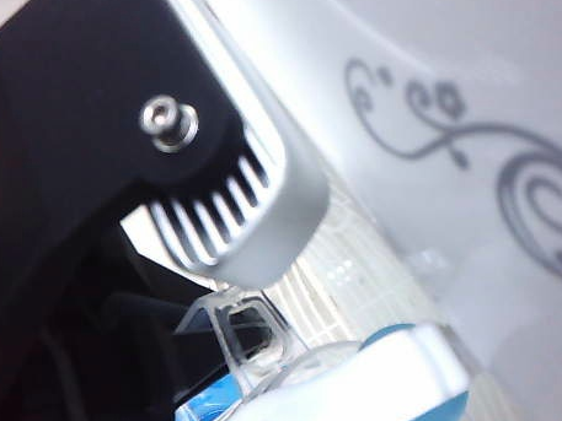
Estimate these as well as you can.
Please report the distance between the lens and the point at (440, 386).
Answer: approx. 9.7 cm
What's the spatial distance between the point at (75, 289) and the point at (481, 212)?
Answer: approx. 10.2 cm
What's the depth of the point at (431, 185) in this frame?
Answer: approx. 7.2 cm
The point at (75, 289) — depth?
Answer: approx. 13.5 cm
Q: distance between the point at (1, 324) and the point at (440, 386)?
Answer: approx. 7.7 cm
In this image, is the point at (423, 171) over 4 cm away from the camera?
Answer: yes
